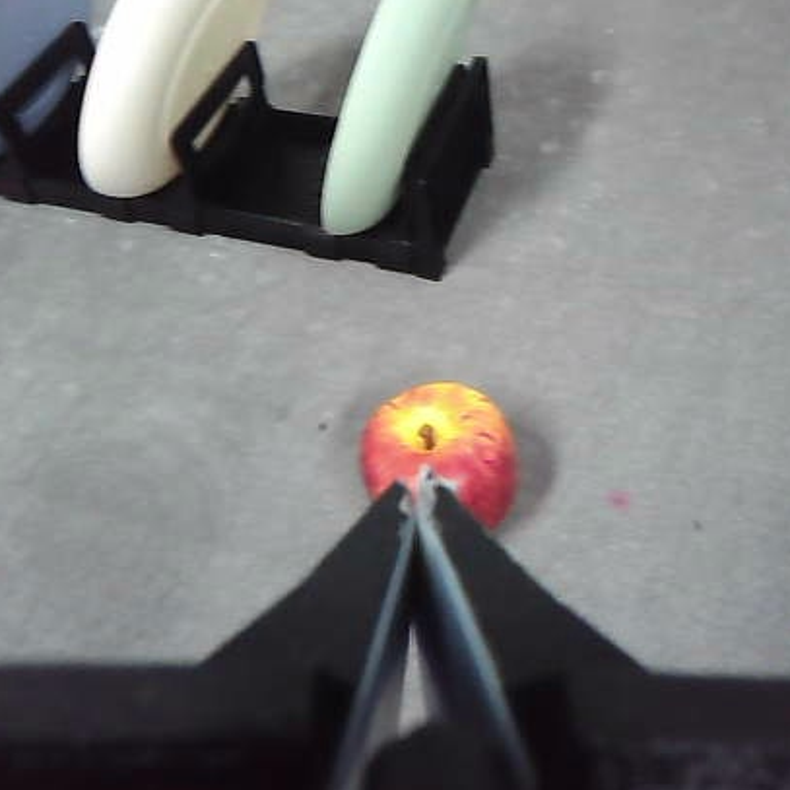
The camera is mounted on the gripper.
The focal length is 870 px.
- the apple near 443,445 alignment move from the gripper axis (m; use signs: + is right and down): 0.008, 0.112
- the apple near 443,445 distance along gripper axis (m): 0.222
